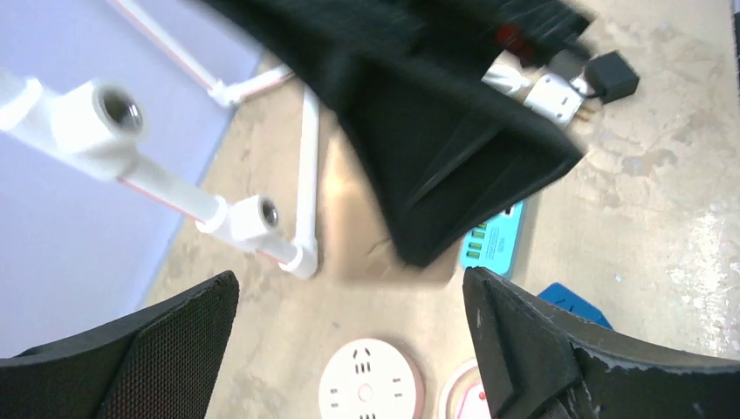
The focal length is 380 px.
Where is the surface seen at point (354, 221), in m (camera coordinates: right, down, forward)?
(-0.008, 0.003, 0.147)

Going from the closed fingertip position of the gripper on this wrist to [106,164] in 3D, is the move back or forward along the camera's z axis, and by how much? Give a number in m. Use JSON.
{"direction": "forward", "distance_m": 0.088}

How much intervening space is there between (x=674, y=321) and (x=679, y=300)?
0.019m

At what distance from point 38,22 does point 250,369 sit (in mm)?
499

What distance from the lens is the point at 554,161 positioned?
100 millimetres

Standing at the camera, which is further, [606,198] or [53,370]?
[606,198]

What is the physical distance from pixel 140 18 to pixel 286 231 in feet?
1.241

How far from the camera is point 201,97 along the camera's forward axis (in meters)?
0.663

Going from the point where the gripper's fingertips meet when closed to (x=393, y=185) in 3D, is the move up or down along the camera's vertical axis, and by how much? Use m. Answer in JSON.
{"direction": "up", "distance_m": 0.033}

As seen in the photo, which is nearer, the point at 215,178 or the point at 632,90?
the point at 632,90

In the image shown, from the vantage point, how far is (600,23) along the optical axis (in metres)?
0.473

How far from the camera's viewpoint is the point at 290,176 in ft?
1.845

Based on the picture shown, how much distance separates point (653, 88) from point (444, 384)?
38.9cm

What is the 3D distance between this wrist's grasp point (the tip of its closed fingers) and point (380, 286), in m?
0.288

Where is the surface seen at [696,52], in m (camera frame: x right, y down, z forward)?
(0.353, -0.176, 0.408)

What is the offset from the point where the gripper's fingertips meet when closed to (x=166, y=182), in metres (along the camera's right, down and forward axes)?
(-0.148, -0.047, 0.129)

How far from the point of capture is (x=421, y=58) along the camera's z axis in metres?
0.082

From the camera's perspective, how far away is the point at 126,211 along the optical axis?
1.866 feet

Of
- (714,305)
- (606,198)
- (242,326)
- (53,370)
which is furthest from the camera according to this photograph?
(242,326)

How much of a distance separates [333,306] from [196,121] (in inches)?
17.35

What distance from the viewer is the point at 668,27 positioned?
0.434 meters

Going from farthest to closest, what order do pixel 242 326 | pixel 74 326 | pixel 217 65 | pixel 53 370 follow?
pixel 217 65 → pixel 74 326 → pixel 242 326 → pixel 53 370

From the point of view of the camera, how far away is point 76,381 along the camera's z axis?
64 millimetres

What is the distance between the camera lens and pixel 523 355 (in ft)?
0.306

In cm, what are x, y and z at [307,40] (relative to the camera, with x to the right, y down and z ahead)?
(-1.6, -4.0, 8.7)

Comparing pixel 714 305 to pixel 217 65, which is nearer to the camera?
pixel 714 305

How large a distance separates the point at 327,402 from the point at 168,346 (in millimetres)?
311
